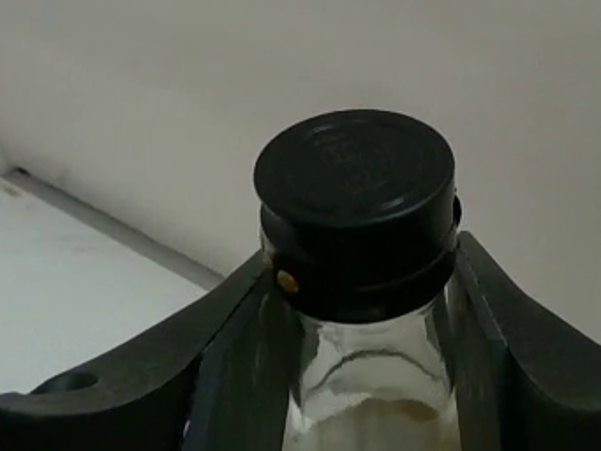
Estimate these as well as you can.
Estimate how far from the lens the point at (439, 185) is. I need it in mm. Leave out the unit.
100
Using depth, how far is the point at (420, 106) from the point at (393, 284)? I need it in mm. Leave out the unit.
370
how about the point at (393, 284), is it farther than 200 mm from the camera
no
How far is the point at (203, 9) located from the point at (367, 229)? I need it in mm. Leave out the unit.
471
